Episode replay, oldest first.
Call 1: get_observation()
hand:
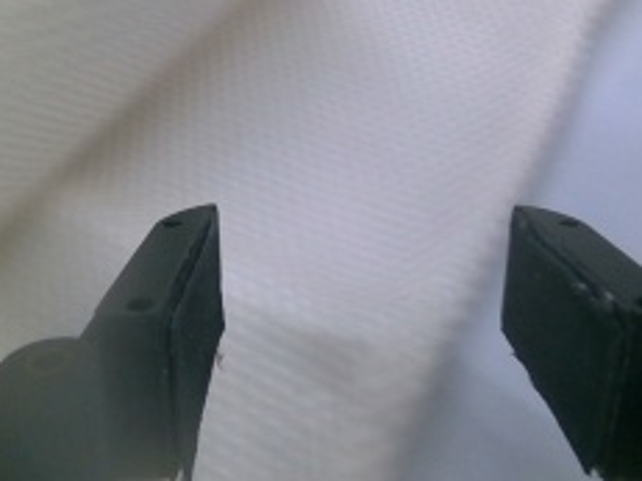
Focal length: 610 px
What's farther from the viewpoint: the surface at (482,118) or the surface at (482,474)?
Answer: the surface at (482,118)
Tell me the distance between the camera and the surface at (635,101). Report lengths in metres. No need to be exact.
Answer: 0.17 m
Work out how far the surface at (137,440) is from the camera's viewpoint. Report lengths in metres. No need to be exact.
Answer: 0.07 m
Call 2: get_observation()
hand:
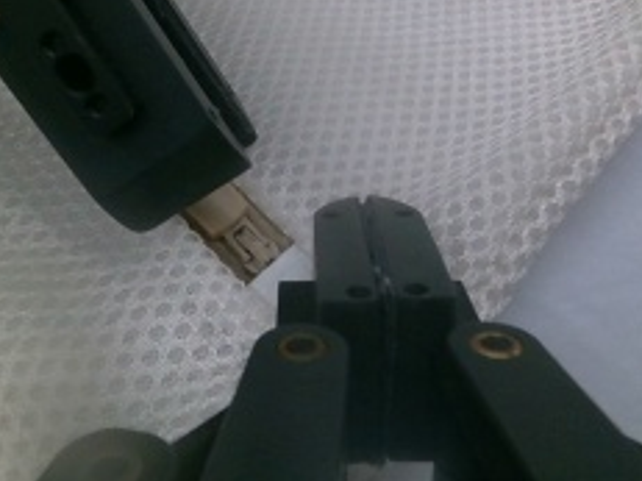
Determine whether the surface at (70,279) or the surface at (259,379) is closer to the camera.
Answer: the surface at (259,379)
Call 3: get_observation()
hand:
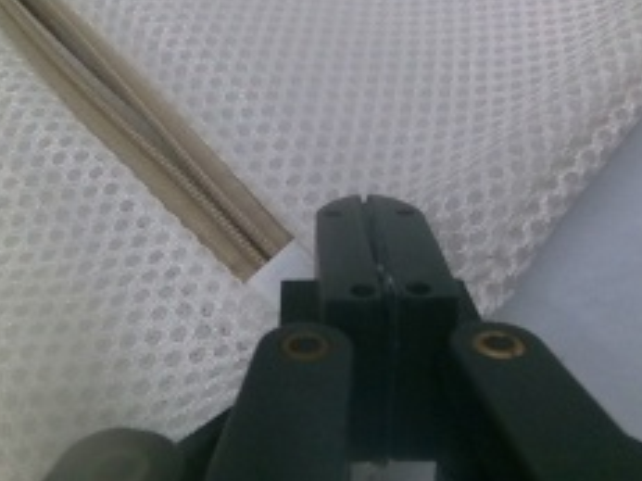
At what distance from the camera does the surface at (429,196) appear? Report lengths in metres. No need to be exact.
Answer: 0.10 m
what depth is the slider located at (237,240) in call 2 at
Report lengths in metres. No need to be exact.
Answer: 0.09 m
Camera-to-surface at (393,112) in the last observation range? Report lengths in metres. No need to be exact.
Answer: 0.12 m
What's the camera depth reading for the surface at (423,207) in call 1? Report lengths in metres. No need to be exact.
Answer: 0.16 m
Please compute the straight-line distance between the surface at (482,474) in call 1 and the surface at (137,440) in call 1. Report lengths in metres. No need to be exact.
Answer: 0.08 m
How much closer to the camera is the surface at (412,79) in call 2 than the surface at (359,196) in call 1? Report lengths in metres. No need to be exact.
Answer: 0.04 m
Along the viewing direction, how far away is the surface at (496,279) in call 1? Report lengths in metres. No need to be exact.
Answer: 0.15 m
